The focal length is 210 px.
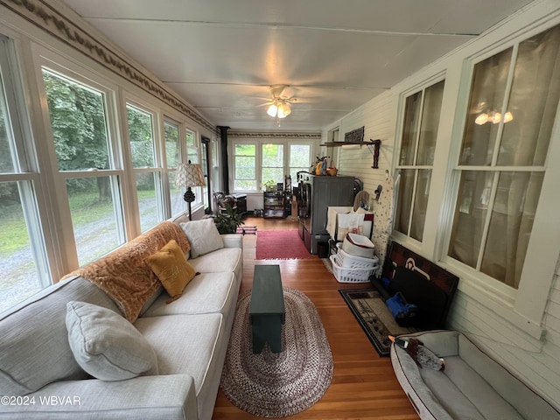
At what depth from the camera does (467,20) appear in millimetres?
1396

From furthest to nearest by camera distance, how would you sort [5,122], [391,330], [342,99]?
[342,99] → [391,330] → [5,122]

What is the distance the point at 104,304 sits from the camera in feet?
4.07

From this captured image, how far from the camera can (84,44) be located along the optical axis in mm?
1472

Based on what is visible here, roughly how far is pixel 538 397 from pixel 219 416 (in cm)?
183

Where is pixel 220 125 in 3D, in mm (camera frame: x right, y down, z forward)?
(-1530, -2155, 5383)

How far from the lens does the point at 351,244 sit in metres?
2.68

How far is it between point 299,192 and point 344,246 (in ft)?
5.98

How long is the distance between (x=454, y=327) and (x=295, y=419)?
59.5 inches

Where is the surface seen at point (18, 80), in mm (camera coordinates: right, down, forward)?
(-1379, -681, 1113)

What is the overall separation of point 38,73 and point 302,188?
3.42 m

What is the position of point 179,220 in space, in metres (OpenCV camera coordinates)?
(-1.44, 0.14, 3.03)

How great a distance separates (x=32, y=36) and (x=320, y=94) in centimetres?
263

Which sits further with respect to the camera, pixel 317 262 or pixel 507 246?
pixel 317 262

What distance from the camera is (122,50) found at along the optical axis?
180 centimetres

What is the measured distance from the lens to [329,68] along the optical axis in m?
2.10

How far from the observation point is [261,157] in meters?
6.08

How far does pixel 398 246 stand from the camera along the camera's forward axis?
95.6 inches

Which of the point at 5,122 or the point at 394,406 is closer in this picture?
the point at 5,122

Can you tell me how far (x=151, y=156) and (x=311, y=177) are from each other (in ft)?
7.38

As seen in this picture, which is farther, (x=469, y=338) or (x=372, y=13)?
(x=469, y=338)

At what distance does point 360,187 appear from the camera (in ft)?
11.2

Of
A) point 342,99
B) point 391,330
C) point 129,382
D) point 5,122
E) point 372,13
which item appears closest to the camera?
point 129,382
